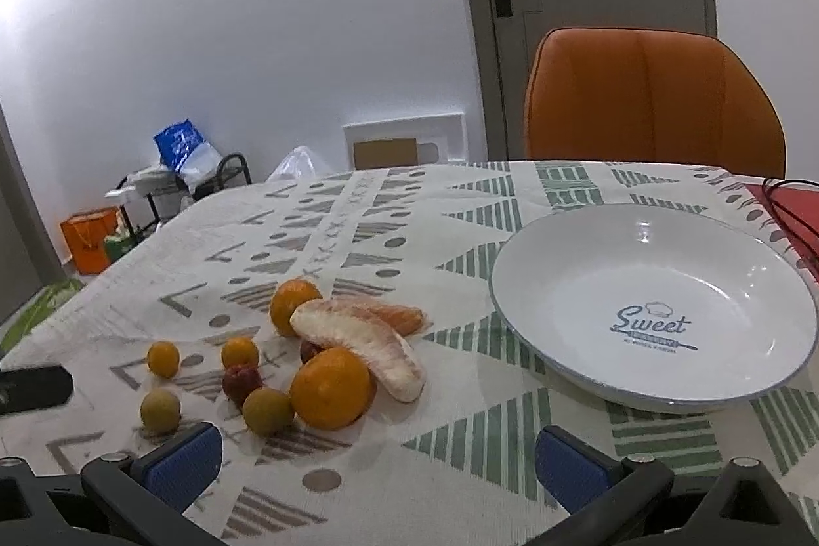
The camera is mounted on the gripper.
Q1. Tell me the distance between the orange seen at column 330, row 391 and the white plate seen at column 669, row 311. (Unit: centimetres) Leave out the unit.
A1. 21.9

Q2. Looking at the orange seen at column 330, row 391, how wide is it? (Unit: centimetres) Leave out the unit.
A2. 4.4

Q3. What's the camera's distance to the white plate? (Unit: centimetres) Leave out the unit.
A3. 27.6

Q4. Estimate the distance between the camera and the orange seen at column 330, row 391. (Unit: centimetres) Leave out the unit.
A4. 24.3

